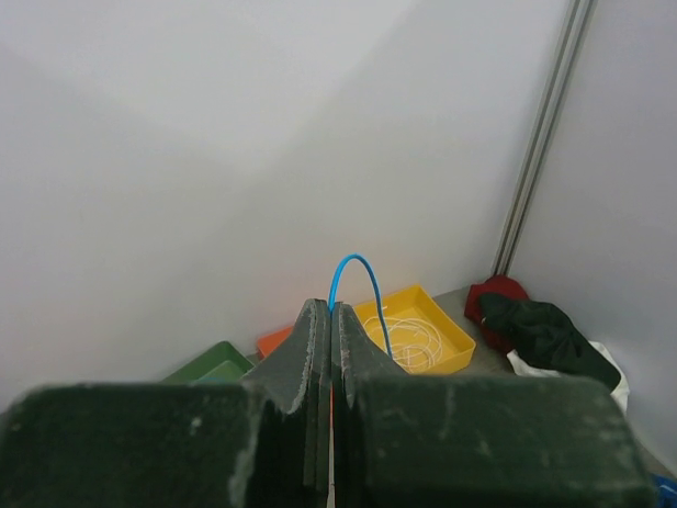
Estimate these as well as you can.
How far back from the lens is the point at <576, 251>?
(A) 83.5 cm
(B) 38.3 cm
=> A
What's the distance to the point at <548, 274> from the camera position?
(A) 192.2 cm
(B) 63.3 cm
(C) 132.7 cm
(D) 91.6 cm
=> D
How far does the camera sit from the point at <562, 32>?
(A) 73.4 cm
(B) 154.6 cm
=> A
